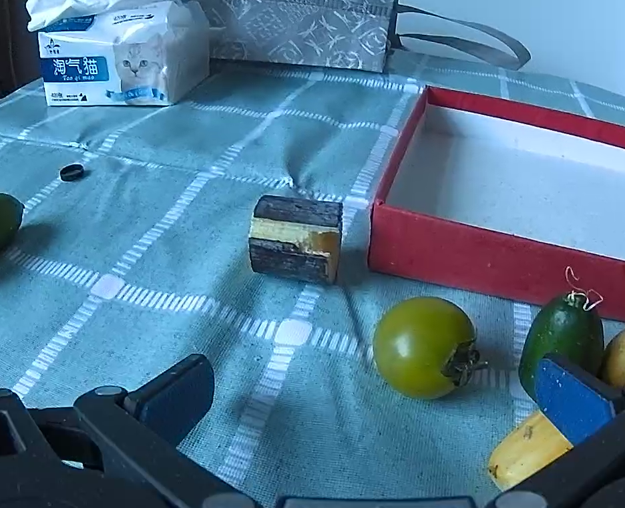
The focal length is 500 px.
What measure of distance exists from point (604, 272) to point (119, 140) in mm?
303

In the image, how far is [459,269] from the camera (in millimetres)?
204

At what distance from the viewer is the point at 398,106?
0.389 metres

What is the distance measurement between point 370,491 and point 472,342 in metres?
0.057

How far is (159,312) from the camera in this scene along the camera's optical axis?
19.7 centimetres

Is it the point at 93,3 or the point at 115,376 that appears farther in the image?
the point at 93,3

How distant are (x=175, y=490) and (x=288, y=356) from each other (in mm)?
116

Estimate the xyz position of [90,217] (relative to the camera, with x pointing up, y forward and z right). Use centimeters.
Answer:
(1.9, 25.2, -12.1)

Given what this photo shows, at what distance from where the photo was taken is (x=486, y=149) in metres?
0.332

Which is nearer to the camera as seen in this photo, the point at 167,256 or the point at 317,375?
the point at 317,375

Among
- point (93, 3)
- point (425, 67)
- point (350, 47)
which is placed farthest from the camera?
point (425, 67)

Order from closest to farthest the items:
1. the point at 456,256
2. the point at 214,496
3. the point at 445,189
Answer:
1. the point at 214,496
2. the point at 456,256
3. the point at 445,189

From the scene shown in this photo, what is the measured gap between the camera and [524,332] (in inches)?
7.60

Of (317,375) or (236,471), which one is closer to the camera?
(236,471)

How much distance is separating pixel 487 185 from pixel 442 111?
0.088m

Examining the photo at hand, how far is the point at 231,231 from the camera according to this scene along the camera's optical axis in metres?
0.244

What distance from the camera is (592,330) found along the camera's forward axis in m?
0.149

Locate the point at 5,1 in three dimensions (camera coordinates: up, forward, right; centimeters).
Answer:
(51.1, 80.1, -66.2)

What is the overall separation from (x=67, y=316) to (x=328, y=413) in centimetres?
11.7

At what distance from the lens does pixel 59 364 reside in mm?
173

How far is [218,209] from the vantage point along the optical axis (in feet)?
0.854

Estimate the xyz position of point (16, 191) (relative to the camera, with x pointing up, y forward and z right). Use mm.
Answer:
(37, 270, -186)

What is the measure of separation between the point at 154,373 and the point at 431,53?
1.692 feet
